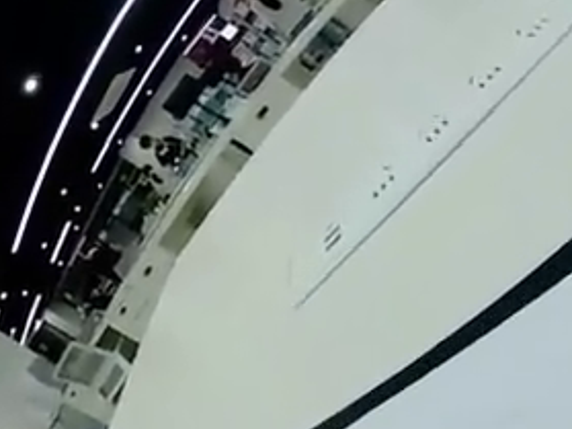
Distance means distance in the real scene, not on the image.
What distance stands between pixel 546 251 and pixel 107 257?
502.8 cm

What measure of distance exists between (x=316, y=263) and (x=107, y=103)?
6.155m

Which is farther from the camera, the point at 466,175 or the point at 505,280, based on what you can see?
the point at 466,175

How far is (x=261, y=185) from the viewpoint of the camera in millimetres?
563

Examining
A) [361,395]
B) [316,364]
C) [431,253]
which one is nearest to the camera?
[361,395]

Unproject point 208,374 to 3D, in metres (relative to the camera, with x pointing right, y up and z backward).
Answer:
(-0.057, -0.115, -0.296)

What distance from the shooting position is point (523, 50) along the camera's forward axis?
190mm

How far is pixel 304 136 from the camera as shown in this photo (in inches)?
20.38

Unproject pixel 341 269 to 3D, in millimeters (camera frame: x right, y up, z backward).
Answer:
(28, -28, -220)

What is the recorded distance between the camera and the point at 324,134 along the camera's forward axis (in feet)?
1.429

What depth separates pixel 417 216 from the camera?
187mm

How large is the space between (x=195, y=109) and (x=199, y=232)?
482.9 centimetres

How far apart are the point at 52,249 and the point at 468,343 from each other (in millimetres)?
5616

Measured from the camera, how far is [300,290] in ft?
0.814

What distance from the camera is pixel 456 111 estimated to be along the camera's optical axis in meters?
0.216

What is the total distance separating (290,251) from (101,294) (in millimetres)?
4817

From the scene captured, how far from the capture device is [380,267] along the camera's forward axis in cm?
18.7

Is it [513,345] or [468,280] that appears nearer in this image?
[513,345]

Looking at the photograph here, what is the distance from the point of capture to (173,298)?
65.8cm

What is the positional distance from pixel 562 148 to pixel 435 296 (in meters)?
0.071

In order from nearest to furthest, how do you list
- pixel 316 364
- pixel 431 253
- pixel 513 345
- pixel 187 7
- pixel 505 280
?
pixel 513 345 < pixel 505 280 < pixel 431 253 < pixel 316 364 < pixel 187 7

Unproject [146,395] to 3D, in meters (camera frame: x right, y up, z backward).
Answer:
(-0.157, -0.197, -0.436)
